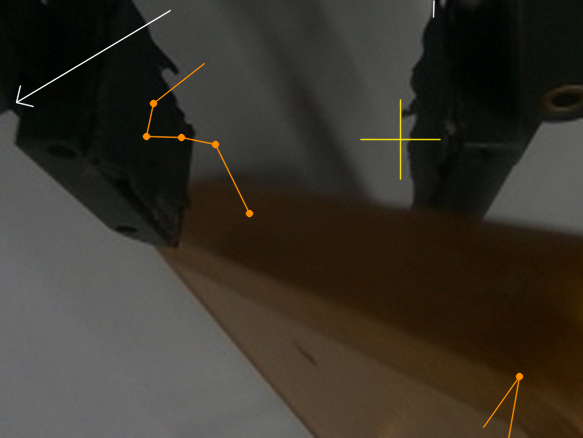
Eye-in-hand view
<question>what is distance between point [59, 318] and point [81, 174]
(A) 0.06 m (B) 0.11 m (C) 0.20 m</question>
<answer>B</answer>
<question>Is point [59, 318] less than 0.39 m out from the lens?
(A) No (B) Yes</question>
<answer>B</answer>
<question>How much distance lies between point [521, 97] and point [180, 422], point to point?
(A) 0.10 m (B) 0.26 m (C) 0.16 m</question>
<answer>C</answer>
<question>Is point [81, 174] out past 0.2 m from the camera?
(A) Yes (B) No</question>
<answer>B</answer>
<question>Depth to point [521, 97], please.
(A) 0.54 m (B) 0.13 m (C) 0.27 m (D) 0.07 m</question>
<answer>D</answer>
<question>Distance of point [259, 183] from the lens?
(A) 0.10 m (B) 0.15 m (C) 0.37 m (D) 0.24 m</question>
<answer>B</answer>
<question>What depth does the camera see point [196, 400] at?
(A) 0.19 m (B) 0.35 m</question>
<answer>A</answer>
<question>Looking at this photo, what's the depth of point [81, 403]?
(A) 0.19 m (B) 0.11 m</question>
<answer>A</answer>
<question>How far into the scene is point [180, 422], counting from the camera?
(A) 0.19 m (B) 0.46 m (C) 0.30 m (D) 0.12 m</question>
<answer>A</answer>
